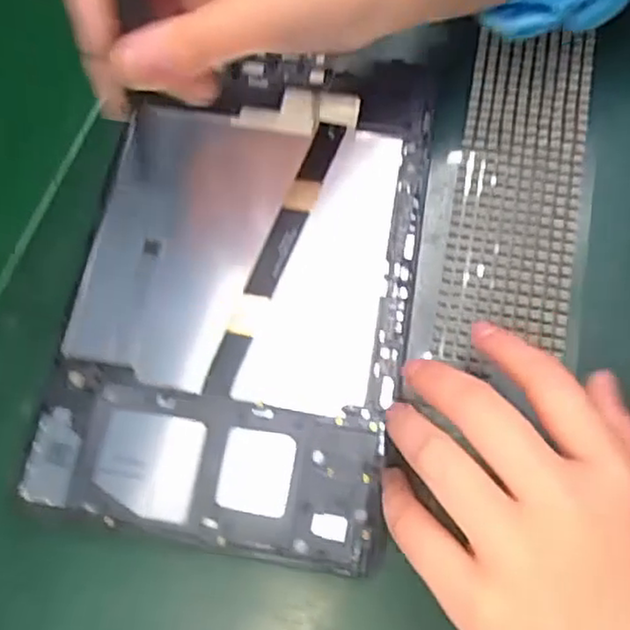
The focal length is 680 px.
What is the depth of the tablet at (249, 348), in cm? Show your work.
Edge pixels: (292, 59), (189, 543)
True size ≈ 22.2 cm
Size in the image = sqrt((292 - 189)^2 + (543 - 59)^2) = 495 px
Distance from the camera = focal length * true size / size in the image = 680 * 22.2 / 495 = 30.5 cm
